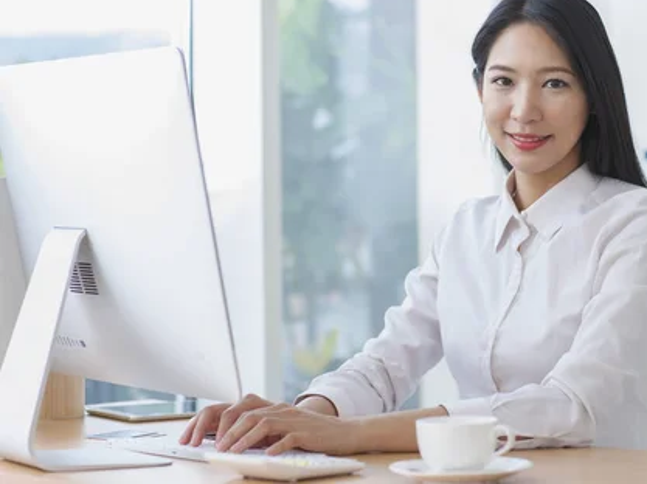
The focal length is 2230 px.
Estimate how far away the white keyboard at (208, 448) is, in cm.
280.2
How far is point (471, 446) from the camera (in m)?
2.47
